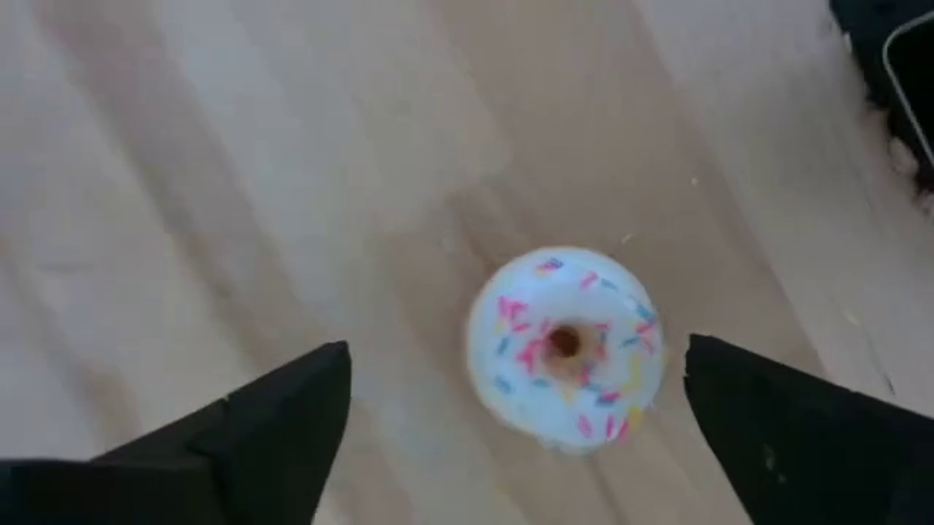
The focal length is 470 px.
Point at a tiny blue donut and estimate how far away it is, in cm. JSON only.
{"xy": [565, 347], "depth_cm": 12.0}
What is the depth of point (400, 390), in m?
0.14
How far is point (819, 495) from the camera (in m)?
0.07
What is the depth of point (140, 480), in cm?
4.7
